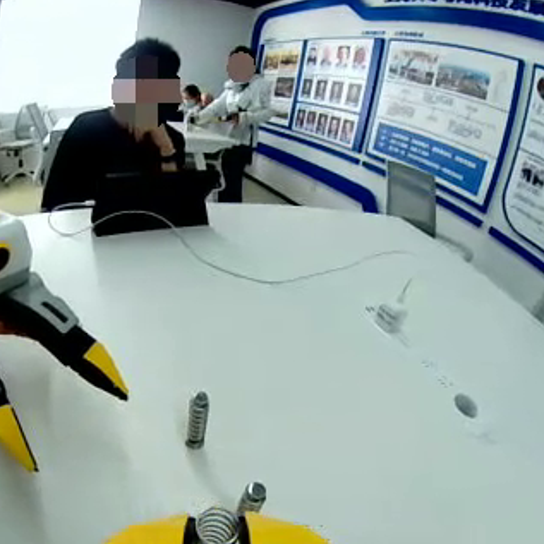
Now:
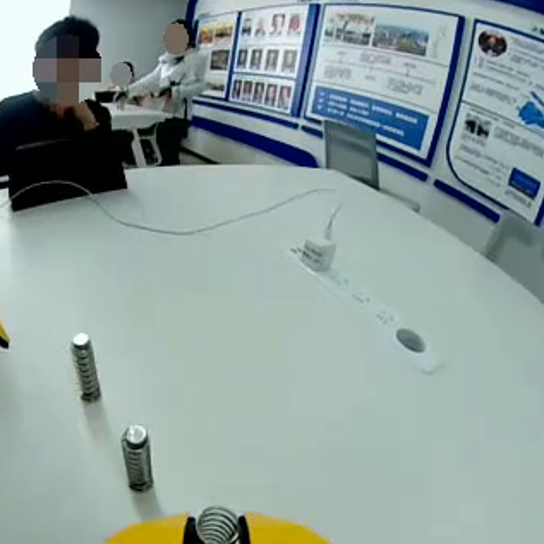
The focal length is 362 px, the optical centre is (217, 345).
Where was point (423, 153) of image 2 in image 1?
[479, 199]
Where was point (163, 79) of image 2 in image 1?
[230, 105]
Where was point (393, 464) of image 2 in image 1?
[444, 520]
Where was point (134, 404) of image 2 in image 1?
[233, 453]
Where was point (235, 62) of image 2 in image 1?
[300, 91]
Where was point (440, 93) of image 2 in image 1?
[499, 138]
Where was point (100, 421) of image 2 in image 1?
[204, 468]
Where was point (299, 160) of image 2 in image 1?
[359, 196]
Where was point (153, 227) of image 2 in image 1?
[238, 272]
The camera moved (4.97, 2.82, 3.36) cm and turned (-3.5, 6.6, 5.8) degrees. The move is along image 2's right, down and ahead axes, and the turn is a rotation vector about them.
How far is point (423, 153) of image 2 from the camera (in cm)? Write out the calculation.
Match in image 1: (479, 199)
Lens distortion: too large to triangulate
Depth by eye: about 167.7 cm
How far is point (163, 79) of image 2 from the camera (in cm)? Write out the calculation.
Match in image 1: (230, 105)
Lens distortion: too large to triangulate
Depth by eye: about 198.2 cm
